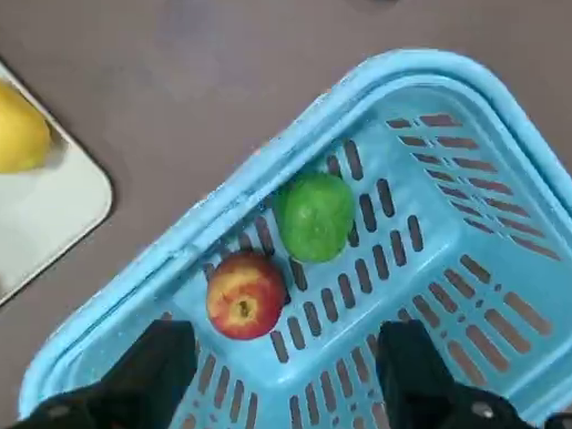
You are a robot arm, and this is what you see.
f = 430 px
Would the red apple located at (246, 295) go between two walls 1 inch apart? True or false? false
Of the two, the red apple located at (246, 295) and the light blue basket, which one is farther back? the red apple
Estimate depth: the green apple located at (316, 215). Use inches. Round it. 13 inches
